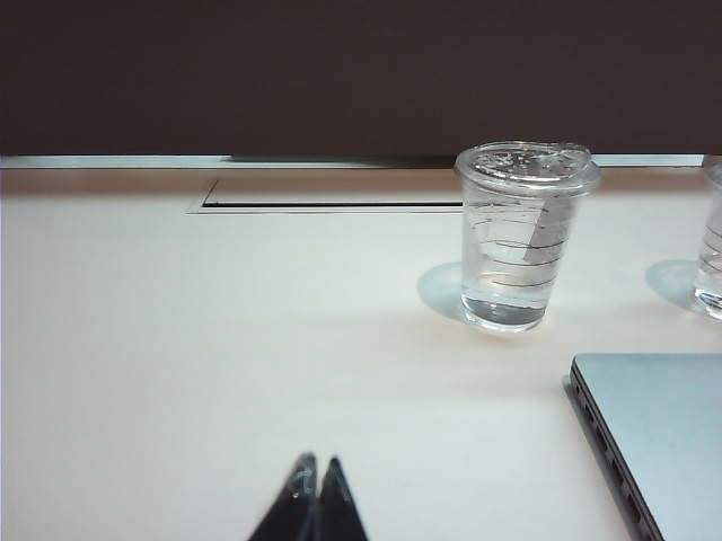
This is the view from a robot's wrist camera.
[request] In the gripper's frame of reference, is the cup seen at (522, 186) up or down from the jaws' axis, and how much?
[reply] down by 3.2 centimetres
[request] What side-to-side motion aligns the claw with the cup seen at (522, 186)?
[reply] right by 10.4 centimetres
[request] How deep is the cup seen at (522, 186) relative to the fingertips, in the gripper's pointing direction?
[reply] roughly 25.0 centimetres
